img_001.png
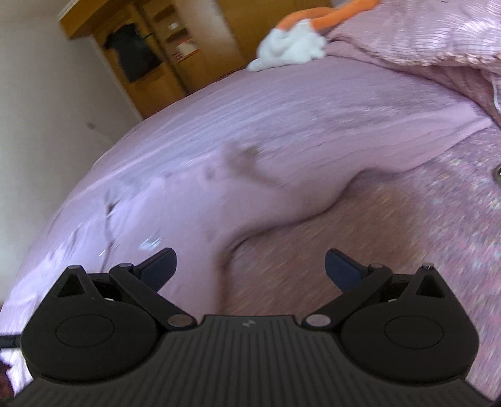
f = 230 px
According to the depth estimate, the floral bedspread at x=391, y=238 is 15cm from the camera.
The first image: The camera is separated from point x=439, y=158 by 18cm.
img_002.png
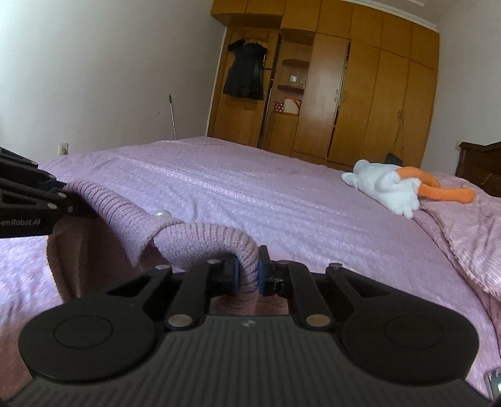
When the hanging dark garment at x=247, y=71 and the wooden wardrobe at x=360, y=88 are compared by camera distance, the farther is the hanging dark garment.
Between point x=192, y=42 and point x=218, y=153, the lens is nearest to point x=218, y=153.
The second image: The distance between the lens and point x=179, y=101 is 265cm.
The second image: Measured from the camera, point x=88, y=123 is 155cm away.
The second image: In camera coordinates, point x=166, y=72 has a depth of 224cm.
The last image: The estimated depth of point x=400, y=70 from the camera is 203cm.
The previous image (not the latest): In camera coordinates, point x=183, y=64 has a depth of 246cm.
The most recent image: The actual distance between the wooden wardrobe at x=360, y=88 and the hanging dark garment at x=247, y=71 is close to 149cm.
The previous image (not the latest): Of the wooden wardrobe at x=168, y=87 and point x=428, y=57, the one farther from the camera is the wooden wardrobe at x=168, y=87.
